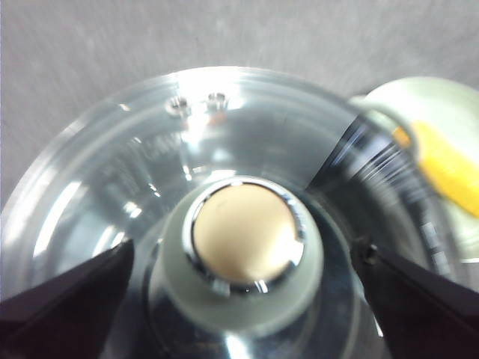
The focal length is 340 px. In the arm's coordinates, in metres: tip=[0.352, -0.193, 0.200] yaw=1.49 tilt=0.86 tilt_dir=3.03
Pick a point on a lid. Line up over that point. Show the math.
Lid: pixel (268, 213)
Where the gripper would land: (244, 248)
Offset right in the picture ≈ 0.008 m
Offset up in the picture ≈ 0.011 m
Picture right, in the arm's axes = (cos(yaw), sin(yaw)) = (cos(1.49), sin(1.49)) = (0.081, 0.997)
Picture up, in the arm's axes = (-sin(yaw), cos(yaw)) = (-0.997, 0.081)
Move = offset right × picture right + offset up × picture up = 0.008 × (0.081, 0.997) + 0.011 × (-0.997, 0.081) = (-0.010, 0.009) m
New position = tip + move = (0.352, -0.193) + (-0.010, 0.009) = (0.342, -0.184) m
Length of the move = √((-0.010)² + 0.009²) = 0.013 m
Lined up before moving (within 0.02 m)? 0.013 < 0.02, so yes
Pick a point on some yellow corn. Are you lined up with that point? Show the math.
Yellow corn: pixel (453, 173)
Where the gripper would land: (244, 248)
Offset right in the picture ≈ 0.204 m
Offset up in the picture ≈ 0.121 m
Picture right, in the arm's axes = (cos(yaw), sin(yaw)) = (cos(1.49), sin(1.49)) = (0.081, 0.997)
Picture up, in the arm's axes = (-sin(yaw), cos(yaw)) = (-0.997, 0.081)
Move = offset right × picture right + offset up × picture up = 0.204 × (0.081, 0.997) + 0.121 × (-0.997, 0.081) = (-0.104, 0.213) m
New position = tip + move = (0.352, -0.193) + (-0.104, 0.213) = (0.248, 0.020) m
Length of the move = √((-0.104)² + 0.213²) = 0.237 m
Lined up (within 0.02 m)? 0.237 ≥ 0.02, so no
